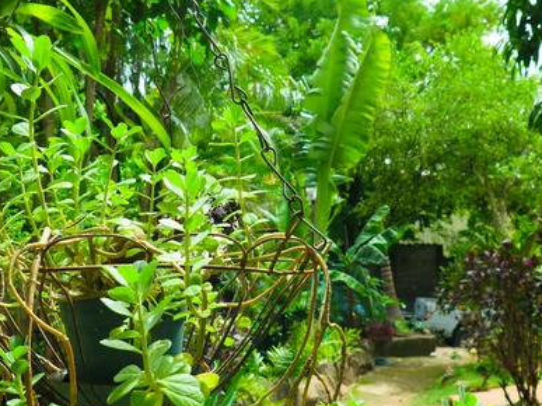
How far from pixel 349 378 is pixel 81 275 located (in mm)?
6725

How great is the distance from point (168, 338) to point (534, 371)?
13.4 ft

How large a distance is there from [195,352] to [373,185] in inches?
381

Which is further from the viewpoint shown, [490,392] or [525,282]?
[490,392]

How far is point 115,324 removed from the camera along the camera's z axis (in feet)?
2.49

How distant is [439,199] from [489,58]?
227cm

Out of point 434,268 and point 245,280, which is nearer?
point 245,280

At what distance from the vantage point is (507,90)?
9237 mm

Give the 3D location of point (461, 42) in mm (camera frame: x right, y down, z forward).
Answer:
(2945, -2475, 10073)

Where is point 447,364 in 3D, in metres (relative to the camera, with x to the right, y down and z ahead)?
(2.19, 2.01, 7.77)

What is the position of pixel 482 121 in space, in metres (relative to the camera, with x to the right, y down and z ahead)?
(2.95, -1.13, 9.02)

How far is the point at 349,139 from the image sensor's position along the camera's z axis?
3.87m

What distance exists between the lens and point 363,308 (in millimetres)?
8602

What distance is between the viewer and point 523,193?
9599mm

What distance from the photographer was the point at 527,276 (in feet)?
14.5

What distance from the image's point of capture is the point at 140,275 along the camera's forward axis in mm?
478

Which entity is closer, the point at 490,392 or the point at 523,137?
the point at 490,392

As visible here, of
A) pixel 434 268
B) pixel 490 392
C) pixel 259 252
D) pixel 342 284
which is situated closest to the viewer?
pixel 259 252

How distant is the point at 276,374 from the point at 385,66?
2691 millimetres

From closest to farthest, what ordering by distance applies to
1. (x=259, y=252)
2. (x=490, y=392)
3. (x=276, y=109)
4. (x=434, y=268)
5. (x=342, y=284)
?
1. (x=259, y=252)
2. (x=490, y=392)
3. (x=276, y=109)
4. (x=342, y=284)
5. (x=434, y=268)

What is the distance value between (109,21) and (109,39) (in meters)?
0.28

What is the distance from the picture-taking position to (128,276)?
0.47 metres

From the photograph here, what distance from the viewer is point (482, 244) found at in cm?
833
